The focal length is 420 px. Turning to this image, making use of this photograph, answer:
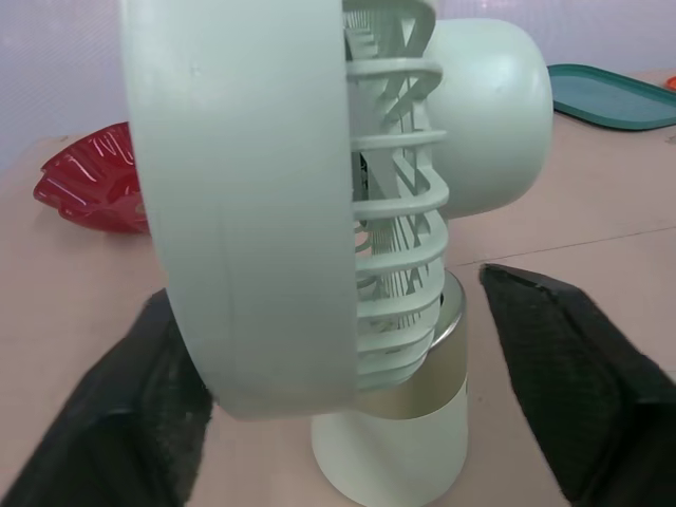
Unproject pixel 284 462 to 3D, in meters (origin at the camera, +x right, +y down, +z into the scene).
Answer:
(-0.026, 0.102, 0.201)

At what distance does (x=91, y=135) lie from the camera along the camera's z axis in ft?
1.43

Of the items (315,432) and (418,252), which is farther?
(315,432)

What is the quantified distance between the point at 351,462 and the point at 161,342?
0.14 m

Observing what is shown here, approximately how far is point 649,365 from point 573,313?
13mm

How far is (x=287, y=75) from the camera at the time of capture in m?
0.05

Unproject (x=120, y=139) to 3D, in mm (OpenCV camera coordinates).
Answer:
(-242, -125, 458)

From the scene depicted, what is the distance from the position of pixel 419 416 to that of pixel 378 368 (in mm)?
91

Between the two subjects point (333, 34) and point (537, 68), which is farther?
point (537, 68)

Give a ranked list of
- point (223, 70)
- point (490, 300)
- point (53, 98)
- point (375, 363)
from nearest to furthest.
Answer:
point (223, 70), point (375, 363), point (490, 300), point (53, 98)

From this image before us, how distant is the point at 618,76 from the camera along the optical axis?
615 mm

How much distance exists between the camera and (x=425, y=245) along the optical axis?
0.07 metres

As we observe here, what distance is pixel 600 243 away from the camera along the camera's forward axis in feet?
1.08

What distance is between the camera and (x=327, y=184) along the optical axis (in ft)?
0.18

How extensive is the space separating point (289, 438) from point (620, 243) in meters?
0.30

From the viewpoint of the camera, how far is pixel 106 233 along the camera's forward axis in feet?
1.20

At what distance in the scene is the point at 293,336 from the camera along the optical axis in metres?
0.06

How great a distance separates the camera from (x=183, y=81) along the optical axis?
0.05 meters

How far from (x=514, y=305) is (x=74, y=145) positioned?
467 millimetres

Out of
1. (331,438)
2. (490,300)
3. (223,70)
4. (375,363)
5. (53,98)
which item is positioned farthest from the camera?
(53,98)

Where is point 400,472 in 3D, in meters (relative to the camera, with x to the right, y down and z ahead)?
(0.026, 0.091, 0.170)

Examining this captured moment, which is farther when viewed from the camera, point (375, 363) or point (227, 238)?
point (375, 363)

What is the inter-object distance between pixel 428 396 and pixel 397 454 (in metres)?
0.03
